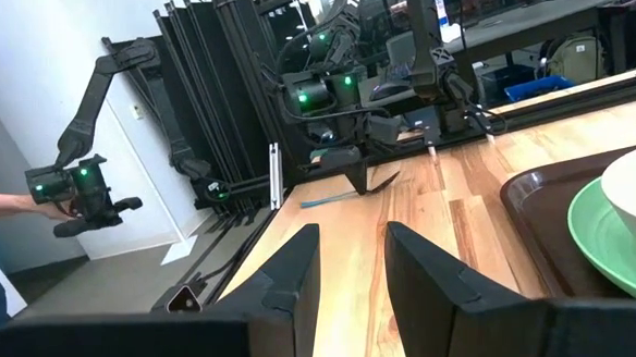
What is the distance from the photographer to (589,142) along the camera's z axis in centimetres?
52.7

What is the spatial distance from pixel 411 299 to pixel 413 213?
45.0 cm

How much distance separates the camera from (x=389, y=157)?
0.738 m

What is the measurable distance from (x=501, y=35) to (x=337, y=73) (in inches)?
26.01

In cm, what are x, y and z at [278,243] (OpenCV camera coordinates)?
(-6.5, 10.6, 57.8)

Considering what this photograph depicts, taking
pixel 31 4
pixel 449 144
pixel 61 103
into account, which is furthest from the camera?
pixel 61 103

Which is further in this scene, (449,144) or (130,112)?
(130,112)

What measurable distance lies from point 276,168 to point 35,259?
12.891 feet

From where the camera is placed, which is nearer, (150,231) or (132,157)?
(132,157)

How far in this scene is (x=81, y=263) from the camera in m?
3.455

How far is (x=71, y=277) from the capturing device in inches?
125.94

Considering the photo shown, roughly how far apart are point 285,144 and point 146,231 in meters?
2.653

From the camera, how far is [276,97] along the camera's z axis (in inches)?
29.28

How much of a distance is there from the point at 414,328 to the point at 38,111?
337.0 cm

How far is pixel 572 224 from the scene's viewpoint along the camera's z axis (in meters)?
0.307

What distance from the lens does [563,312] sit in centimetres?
3.7

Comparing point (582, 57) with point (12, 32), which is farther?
point (582, 57)

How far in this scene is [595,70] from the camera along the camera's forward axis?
2.799 meters

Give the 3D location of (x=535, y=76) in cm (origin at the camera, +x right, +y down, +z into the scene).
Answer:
(197.5, -92.7, 319.1)

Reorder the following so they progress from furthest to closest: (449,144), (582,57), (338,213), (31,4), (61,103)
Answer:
(582,57)
(61,103)
(31,4)
(449,144)
(338,213)

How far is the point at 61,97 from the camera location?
2555mm

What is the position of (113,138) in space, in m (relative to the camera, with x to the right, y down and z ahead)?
(-1.556, -0.303, 2.654)

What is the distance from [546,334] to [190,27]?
293.6 cm
